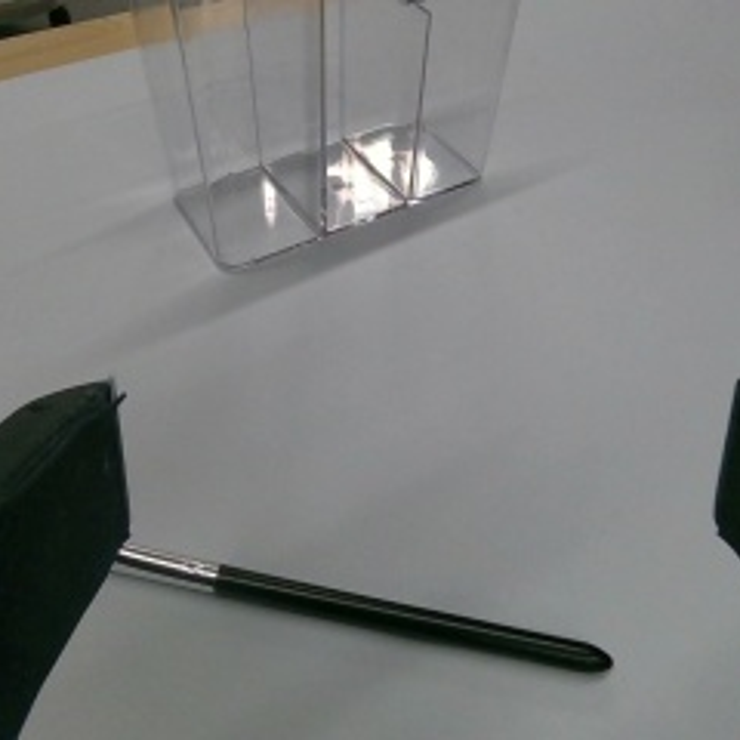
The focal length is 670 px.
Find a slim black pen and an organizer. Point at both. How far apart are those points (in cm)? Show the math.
Slim black pen: pixel (208, 578), depth ~ 17.9 cm
Organizer: pixel (325, 97), depth ~ 22.3 cm
Gap across the image ~ 15.0 cm
Depth gap = 22.3 - 17.9 = 4.4 cm
Total distance = sqrt(gap across the image**2 + depth gap**2) = sqrt(15.0**2 + 4.4**2) = 15.6 cm
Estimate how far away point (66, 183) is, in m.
0.292
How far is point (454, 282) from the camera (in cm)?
25.7
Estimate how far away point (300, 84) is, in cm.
21.5
